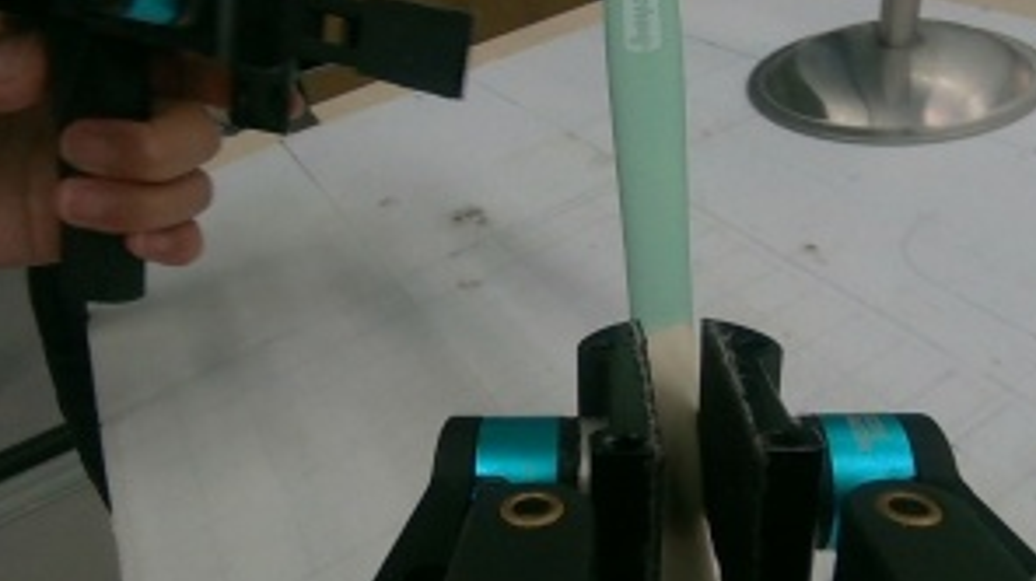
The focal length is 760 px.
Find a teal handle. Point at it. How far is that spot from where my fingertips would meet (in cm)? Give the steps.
Where the fingertips would meet: pixel (654, 404), depth ~ 11.2 cm
Teal handle: pixel (642, 22), depth ~ 13.1 cm
Forward = object depth - fingertip depth = 13.1 - 11.2 = 1.9 cm
Right of the fingertips ~ -0.1 cm
Down from the fingertips ~ -6.5 cm
Straight-line distance = sqrt(forward**2 + right**2 + down**2) = sqrt(1.9**2 + (-0.1)**2 + (-6.5)**2) = 6.8 cm
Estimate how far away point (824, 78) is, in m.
0.387
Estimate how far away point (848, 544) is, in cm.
6.9
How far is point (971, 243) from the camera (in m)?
0.282
